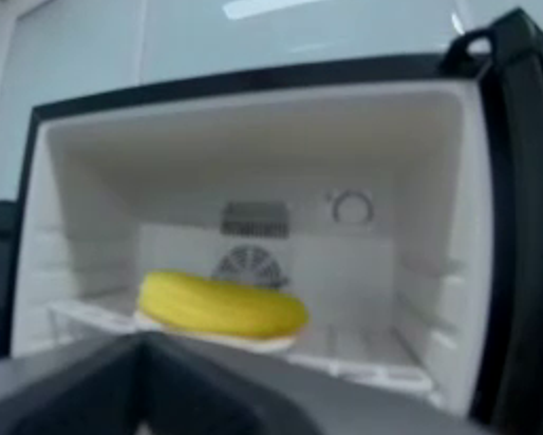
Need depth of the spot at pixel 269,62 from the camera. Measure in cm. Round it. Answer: From where the picture was taken, the spot at pixel 269,62 is about 91 cm away.
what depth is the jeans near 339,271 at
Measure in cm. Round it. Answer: No jeans in view, so I can't say.
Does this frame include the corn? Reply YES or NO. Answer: YES
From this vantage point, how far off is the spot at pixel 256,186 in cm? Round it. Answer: Along the camera's viewing axis, the spot at pixel 256,186 is 41 cm out.
